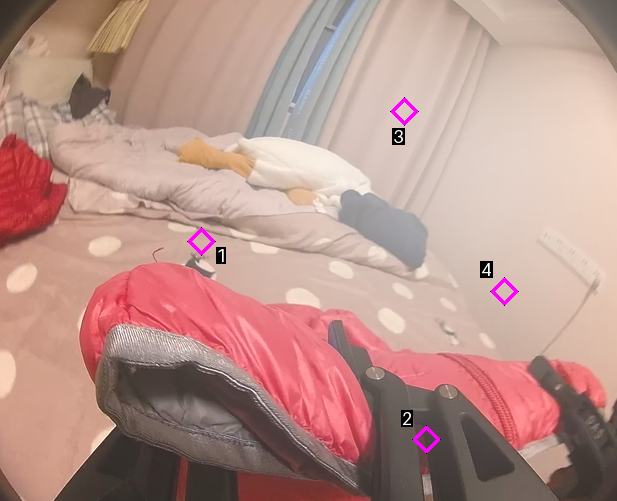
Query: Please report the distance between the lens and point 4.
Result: 36.1 inches
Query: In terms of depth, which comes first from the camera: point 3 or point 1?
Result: Point 1
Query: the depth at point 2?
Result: 2.3 inches
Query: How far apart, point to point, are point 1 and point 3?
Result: 56.4 inches
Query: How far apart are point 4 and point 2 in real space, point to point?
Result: 50.4 inches
